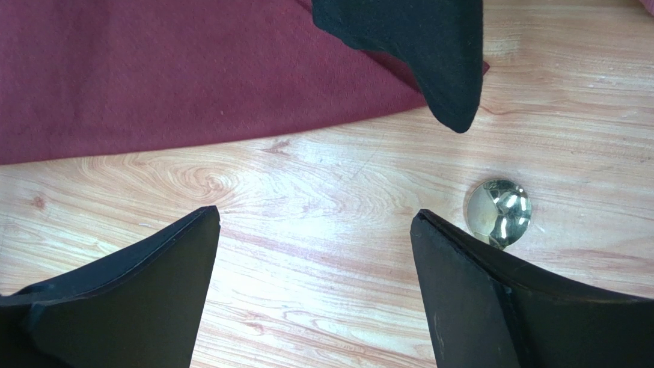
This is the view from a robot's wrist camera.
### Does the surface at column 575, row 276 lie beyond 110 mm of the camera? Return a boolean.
True

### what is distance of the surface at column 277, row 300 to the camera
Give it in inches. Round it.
Around 12 in.

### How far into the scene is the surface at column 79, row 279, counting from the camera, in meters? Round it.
I'd say 0.08 m.

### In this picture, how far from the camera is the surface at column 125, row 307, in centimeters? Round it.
It's roughly 8 cm from the lens.

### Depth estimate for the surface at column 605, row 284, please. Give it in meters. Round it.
Its depth is about 0.25 m.

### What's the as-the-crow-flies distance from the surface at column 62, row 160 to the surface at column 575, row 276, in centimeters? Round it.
roughly 44 cm

